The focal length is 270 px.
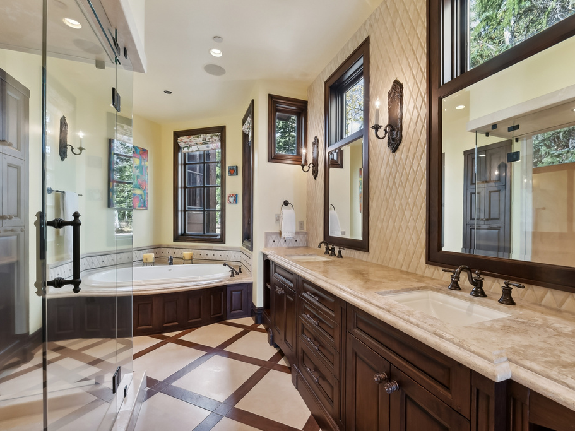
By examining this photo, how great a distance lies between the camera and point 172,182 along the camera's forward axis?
4778 millimetres

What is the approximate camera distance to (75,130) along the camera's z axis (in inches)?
51.3

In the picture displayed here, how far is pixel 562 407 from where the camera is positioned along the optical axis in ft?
1.81

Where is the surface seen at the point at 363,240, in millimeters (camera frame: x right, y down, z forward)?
(635, 204, 2220)

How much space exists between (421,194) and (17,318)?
76.6 inches

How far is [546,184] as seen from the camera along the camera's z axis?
1024mm

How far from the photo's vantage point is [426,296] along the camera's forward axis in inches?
52.5

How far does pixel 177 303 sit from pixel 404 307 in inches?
112

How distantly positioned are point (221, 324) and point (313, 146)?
7.92ft

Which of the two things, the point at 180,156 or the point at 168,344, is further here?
the point at 180,156

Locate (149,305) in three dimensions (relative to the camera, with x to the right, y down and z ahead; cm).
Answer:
(-153, 101, 311)

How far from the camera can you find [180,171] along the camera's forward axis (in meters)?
4.78

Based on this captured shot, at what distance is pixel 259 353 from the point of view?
8.60ft

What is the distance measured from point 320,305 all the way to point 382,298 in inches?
21.0

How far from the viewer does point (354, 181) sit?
7.97 ft

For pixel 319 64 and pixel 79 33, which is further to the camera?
pixel 319 64

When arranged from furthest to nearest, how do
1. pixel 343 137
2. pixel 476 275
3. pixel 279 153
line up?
pixel 279 153 > pixel 343 137 > pixel 476 275

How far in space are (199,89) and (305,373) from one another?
3418 mm

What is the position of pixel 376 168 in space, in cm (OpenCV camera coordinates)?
(70, -37, 209)

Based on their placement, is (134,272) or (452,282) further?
(134,272)

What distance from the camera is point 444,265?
1.45 m

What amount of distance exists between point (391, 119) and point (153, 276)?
377cm

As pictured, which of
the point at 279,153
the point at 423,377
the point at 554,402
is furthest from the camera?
the point at 279,153
